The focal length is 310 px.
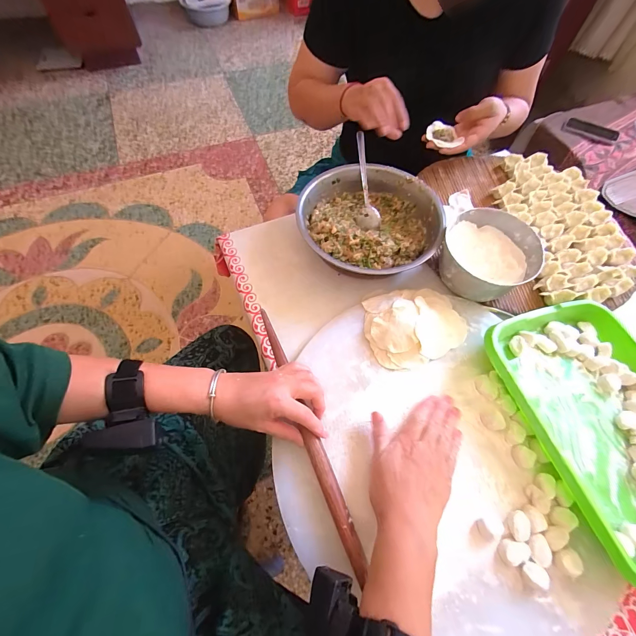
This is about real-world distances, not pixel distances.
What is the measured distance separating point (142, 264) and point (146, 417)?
1.174 meters

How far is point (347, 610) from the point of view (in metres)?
0.266

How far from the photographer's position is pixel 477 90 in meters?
0.731

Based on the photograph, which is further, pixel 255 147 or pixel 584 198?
pixel 255 147

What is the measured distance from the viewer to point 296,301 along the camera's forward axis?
52.6cm

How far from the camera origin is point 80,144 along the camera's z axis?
5.516 feet

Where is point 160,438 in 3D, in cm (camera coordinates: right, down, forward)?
(-17.2, 13.2, 34.2)

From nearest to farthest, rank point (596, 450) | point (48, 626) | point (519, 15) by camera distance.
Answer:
point (48, 626)
point (596, 450)
point (519, 15)

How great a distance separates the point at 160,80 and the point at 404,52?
84.15 inches

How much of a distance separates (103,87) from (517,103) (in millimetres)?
2240

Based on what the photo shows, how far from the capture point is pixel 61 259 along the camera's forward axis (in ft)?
4.270

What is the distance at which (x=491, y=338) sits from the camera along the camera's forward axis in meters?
0.435

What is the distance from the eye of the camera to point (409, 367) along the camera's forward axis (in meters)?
0.455

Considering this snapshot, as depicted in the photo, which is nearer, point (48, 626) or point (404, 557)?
point (48, 626)

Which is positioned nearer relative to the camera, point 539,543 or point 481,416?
point 539,543

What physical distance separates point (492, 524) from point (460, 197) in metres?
0.560

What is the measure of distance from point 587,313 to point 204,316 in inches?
44.03

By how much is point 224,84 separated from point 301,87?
1.770 meters

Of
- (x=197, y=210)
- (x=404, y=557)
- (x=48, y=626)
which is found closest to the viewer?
(x=48, y=626)

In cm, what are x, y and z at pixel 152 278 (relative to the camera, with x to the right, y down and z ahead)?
(-68.4, -16.4, 129.8)

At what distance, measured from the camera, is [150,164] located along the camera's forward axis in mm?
1641

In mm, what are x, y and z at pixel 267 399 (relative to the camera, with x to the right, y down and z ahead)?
(-57, 93, 357)

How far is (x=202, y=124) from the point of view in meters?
1.766
